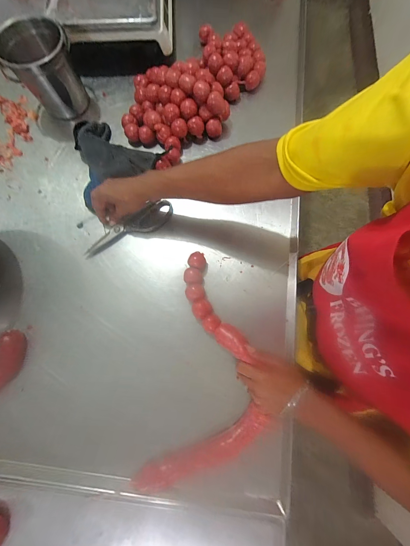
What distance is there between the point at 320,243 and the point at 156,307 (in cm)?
114.6

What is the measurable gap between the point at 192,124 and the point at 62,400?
2.032 ft

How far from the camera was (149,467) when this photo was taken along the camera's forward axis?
40.3 cm

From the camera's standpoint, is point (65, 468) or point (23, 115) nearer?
point (65, 468)

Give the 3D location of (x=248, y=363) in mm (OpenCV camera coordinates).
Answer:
(74, 154, 396)

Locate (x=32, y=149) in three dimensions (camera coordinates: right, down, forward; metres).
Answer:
(-0.405, -0.291, 0.553)

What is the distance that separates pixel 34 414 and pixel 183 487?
0.293 meters

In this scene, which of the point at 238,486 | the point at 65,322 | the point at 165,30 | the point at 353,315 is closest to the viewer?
the point at 353,315

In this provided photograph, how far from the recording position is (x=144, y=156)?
535 mm

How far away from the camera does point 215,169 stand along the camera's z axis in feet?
1.155

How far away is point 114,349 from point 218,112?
554 mm

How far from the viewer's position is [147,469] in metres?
0.402

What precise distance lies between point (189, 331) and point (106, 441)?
23.2cm

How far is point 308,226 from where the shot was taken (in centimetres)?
129.3

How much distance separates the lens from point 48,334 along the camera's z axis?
1.549ft

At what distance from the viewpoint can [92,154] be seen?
502 mm

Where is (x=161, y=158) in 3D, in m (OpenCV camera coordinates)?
(-0.094, -0.247, 0.499)

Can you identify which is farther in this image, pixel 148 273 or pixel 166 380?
pixel 148 273

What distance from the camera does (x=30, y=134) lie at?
557 mm

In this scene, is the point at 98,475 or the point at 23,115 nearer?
the point at 98,475

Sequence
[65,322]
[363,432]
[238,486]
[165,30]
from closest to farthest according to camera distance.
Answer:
[363,432] → [238,486] → [65,322] → [165,30]

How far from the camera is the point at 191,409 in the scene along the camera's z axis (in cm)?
42.5

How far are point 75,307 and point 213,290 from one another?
0.282 metres
